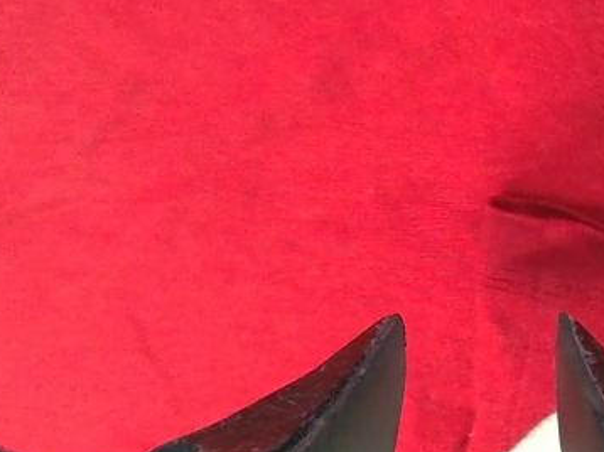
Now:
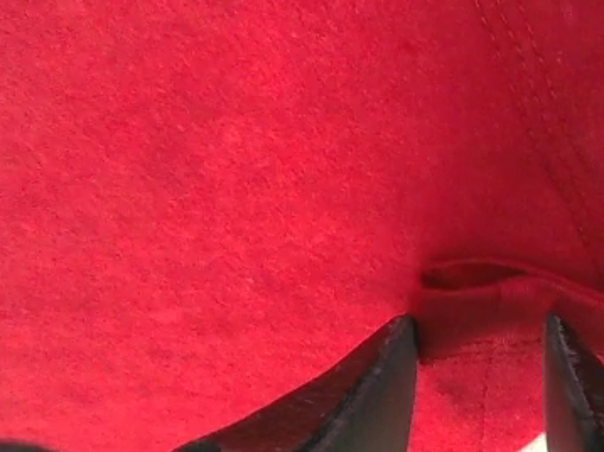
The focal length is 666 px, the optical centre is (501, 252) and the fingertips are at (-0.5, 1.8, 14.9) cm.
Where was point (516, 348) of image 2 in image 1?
[560, 291]
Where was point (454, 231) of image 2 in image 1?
[529, 171]
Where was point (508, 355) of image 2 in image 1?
[553, 296]
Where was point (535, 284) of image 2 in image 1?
[582, 229]
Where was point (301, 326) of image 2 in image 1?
[399, 242]
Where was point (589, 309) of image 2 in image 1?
out of view
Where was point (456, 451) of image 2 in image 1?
[499, 389]
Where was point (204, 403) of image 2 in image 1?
[314, 302]
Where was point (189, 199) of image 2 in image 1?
[343, 114]
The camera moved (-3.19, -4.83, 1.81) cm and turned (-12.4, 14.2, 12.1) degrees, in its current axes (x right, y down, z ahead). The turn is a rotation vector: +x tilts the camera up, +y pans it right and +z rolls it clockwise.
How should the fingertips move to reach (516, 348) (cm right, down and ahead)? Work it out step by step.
Same point in image 1: (560, 291)
Lens distortion: small
With the camera's turn undone = (560, 291) rotated by (12.4, -14.2, -12.1) degrees = (386, 150)
Disparity in y = 150 − 348 = -198 px
Pixels from centre = 150 − 252 = -102 px
Depth = (focal length × move down − pixels from centre × move ahead) / disparity = (666 × (-4.83) − (-102) × 1.81) / (-198) = (-3216.78 − (-184.62)) / (-198) = -3032.16 / (-198) = 15.3 cm
Right of the camera = (x − centre x) × depth / focal length = (516 − 501) × 15.3 / 666 = 0.3 cm
Down from the camera = (y − centre y) × depth / focal length = (348 − 252) × 15.3 / 666 = 2.2 cm
From the fingertips = (right, down, depth) − fingertips = (0.3, 2.2, 15.3) − (-0.5, 1.8, 14.9) = (0.8, 0.4, 0.4) cm
Is that point where the fingertips would close? yes
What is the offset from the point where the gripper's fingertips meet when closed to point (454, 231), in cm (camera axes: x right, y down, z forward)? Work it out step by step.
Same point in image 1: (529, 171)
Lens distortion: small
With the camera's turn undone = (529, 171) rotated by (12.4, -14.2, -12.1) degrees = (324, 29)
Disparity in y = 29 − 231 = -202 px
Pixels from centre = 29 − 252 = -223 px
Depth = (focal length × move down − pixels from centre × move ahead) / disparity = (666 × (-4.83) − (-223) × 1.81) / (-202) = (-3216.78 − (-403.63)) / (-202) = -2813.15 / (-202) = 13.9 cm
Right of the camera = (x − centre x) × depth / focal length = (454 − 501) × 13.9 / 666 = -1.0 cm
Down from the camera = (y − centre y) × depth / focal length = (231 − 252) × 13.9 / 666 = -0.4 cm
From the fingertips = (right, down, depth) − fingertips = (-1.0, -0.4, 13.9) − (-0.5, 1.8, 14.9) = (-0.5, -2.2, -1.0) cm
Is that point where the fingertips would close? no
